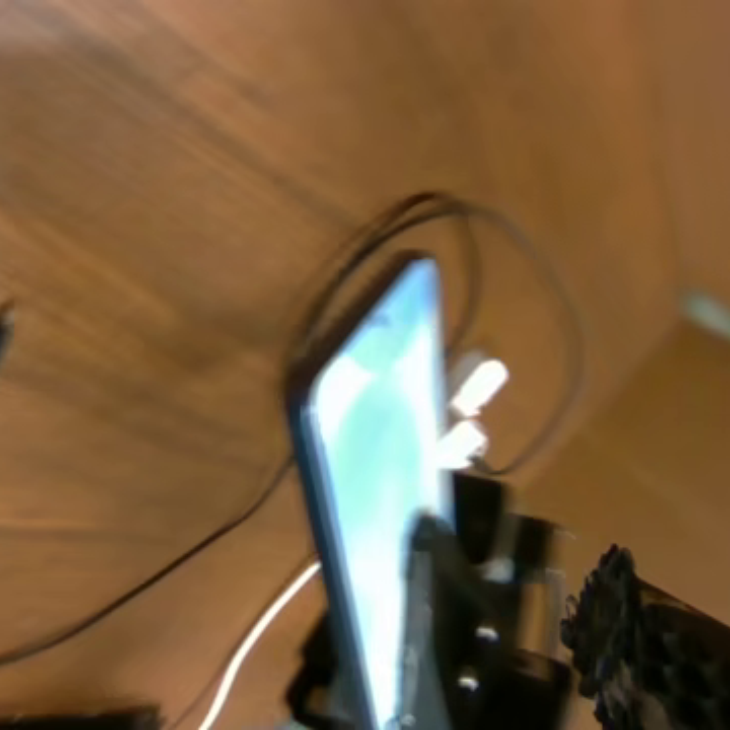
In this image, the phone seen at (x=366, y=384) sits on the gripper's right.
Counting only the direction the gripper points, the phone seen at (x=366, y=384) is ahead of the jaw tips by 7.0 cm.
